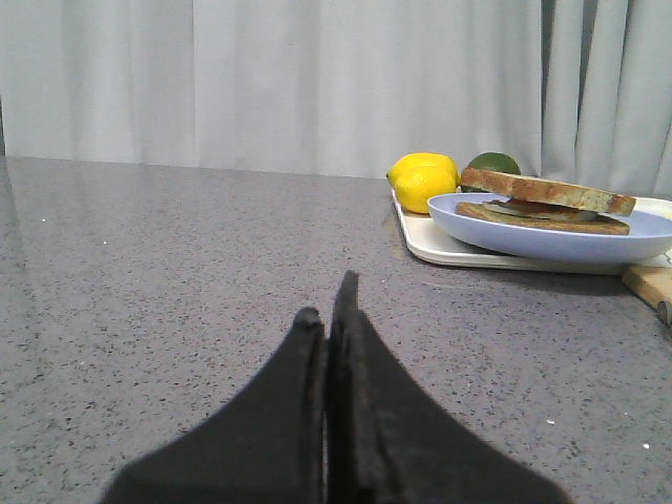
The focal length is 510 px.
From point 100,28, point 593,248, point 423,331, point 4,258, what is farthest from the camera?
point 100,28

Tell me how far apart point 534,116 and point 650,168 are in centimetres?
20.8

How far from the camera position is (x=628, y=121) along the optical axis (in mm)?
766

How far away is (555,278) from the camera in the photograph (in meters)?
0.45

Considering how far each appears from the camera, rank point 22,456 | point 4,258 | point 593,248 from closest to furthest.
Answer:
point 22,456 → point 593,248 → point 4,258

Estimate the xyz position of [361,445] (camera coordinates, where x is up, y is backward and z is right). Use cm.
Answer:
(-2.8, -6.6, 0.3)

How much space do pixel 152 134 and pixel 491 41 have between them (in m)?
0.51

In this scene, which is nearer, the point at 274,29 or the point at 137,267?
the point at 137,267

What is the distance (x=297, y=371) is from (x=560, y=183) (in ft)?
1.41

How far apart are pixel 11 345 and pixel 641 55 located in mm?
820

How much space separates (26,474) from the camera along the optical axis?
214 millimetres

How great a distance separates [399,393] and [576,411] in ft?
0.79

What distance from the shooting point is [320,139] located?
0.78m

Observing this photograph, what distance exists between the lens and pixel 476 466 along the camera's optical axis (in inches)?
2.31

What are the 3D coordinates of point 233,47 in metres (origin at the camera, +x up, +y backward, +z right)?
(0.255, -0.730, -0.146)

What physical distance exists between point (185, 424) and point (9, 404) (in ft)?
0.29

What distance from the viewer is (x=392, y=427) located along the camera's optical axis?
6.7 centimetres

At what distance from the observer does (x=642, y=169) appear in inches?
31.10

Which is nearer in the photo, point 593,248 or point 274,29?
point 593,248

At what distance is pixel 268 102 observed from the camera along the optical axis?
2.486 ft

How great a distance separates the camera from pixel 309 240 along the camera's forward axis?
50.3 cm

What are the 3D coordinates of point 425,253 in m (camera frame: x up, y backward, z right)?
(-0.022, -0.457, 0.079)
